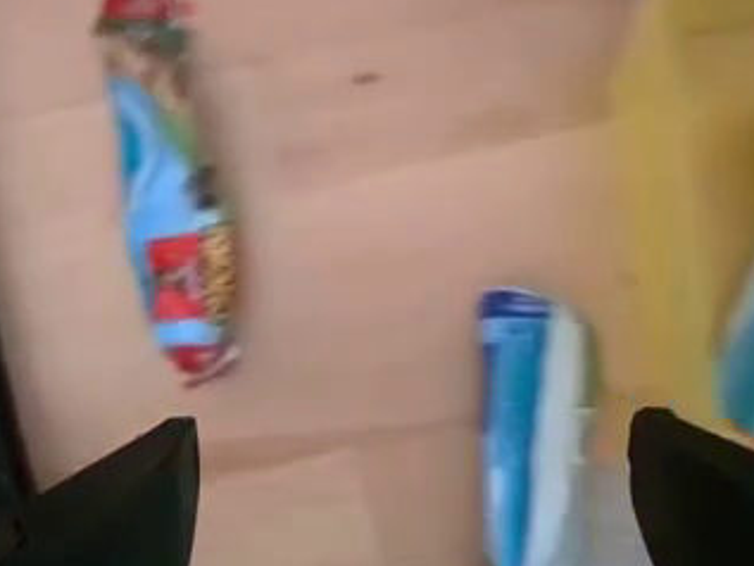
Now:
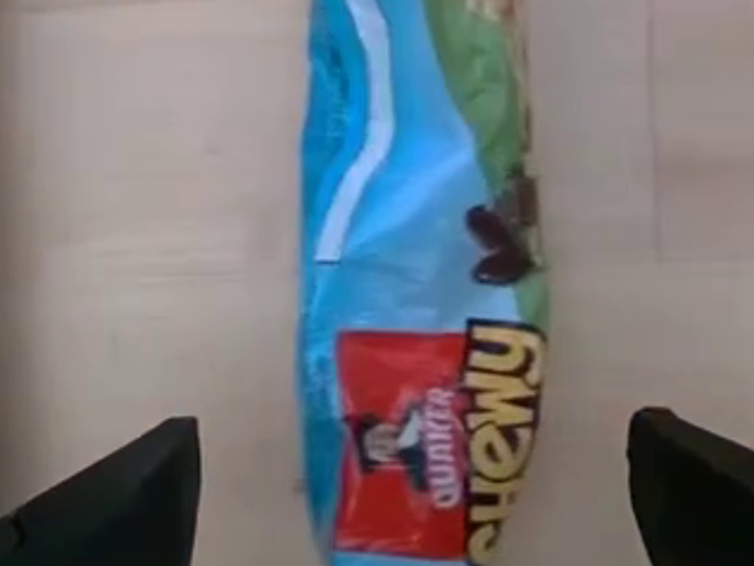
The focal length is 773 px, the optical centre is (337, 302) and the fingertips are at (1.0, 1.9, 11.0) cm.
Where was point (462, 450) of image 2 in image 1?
[203, 276]
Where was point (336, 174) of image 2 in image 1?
[136, 174]
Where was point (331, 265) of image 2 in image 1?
[137, 213]
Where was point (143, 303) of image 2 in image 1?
[64, 253]
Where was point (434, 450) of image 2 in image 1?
[190, 278]
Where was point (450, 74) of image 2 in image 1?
[167, 131]
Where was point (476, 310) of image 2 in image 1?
[200, 222]
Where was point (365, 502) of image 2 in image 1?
[163, 302]
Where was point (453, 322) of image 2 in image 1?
[191, 228]
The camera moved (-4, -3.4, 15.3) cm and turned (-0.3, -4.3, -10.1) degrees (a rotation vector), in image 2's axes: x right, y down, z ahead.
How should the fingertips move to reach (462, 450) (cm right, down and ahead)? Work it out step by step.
In image 1: (203, 276)
Lens distortion: small
Without the rotation = (203, 276) rotated by (0.3, 4.3, 10.1) degrees = (269, 254)
Disparity in y = 254 - 450 = -196 px
Pixels from centre = 254 - 302 = -48 px
Depth = (focal length × move down - pixels from centre × move ahead) / disparity = (773 × (-3.4) - (-48) × 15.3) / (-196) = (-2628.2 - (-734.4)) / (-196) = -1893.8 / (-196) = 9.7 cm
Right of the camera = (x - centre x) × depth / focal length = (462 - 337) × 9.7 / 773 = 1.6 cm
Down from the camera = (y - centre y) × depth / focal length = (450 - 302) × 9.7 / 773 = 1.9 cm
From the fingertips = (right, down, depth) - fingertips = (1.6, 1.9, 9.7) - (1.0, 1.9, 11.0) = (0.6, 0.0, -1.3) cm
Between the fingers? yes
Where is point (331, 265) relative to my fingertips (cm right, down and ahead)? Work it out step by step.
In image 1: (137, 213)
Lens distortion: small
Without the rotation = (137, 213) rotated by (0.3, 4.3, 10.1) degrees = (216, 182)
Disparity in x = 216 - 331 = -115 px
Pixels from centre = 216 - 337 = -121 px
Depth = (focal length × move right - pixels from centre × move ahead) / disparity = (773 × (-4) - (-121) × 15.3) / (-115) = (-3092 - (-1851.3)) / (-115) = -1240.7 / (-115) = 10.8 cm
Right of the camera = (x - centre x) × depth / focal length = (331 - 337) × 10.8 / 773 = -0.1 cm
Down from the camera = (y - centre y) × depth / focal length = (265 - 302) × 10.8 / 773 = -0.5 cm
From the fingertips = (right, down, depth) - fingertips = (-0.1, -0.5, 10.8) - (1.0, 1.9, 11.0) = (-1.1, -2.4, -0.2) cm
Between the fingers? no
